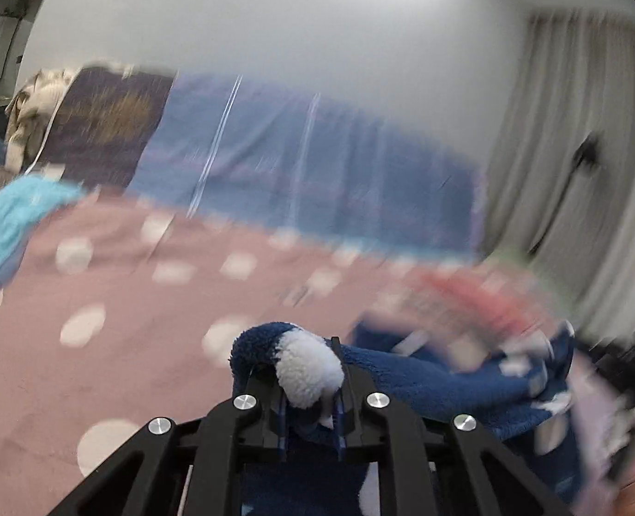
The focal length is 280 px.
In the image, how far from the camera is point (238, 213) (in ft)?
2.824

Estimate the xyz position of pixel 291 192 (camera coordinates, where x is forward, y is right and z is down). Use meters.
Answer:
(0.937, -0.087, -0.219)

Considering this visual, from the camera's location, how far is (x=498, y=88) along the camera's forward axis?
4.107ft

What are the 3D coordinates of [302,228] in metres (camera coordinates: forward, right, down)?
(0.931, -0.050, -0.095)

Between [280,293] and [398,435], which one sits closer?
[398,435]

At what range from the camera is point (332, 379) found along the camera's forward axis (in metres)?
0.083

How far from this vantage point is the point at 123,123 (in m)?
0.756

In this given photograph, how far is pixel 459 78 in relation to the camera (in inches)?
46.48

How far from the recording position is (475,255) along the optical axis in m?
1.252

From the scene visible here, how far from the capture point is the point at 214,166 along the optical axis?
86.2 cm

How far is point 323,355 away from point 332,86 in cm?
124.3

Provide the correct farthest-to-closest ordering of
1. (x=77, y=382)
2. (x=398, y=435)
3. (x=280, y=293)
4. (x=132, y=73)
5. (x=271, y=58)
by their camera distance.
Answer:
(x=271, y=58) > (x=132, y=73) > (x=280, y=293) > (x=77, y=382) > (x=398, y=435)

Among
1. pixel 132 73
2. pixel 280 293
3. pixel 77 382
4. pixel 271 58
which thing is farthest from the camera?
pixel 271 58

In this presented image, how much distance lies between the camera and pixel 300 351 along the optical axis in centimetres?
8.5

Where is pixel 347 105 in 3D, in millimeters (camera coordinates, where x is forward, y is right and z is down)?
(1100, 131, -661)

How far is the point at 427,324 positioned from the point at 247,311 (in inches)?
12.76

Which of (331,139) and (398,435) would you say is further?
(331,139)

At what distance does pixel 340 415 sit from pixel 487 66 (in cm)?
190.6

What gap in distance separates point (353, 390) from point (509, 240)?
164.4 centimetres

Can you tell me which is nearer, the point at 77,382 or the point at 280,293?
the point at 77,382

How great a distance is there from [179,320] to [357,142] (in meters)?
0.976

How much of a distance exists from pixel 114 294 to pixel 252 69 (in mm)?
1038

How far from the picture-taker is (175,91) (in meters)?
0.838
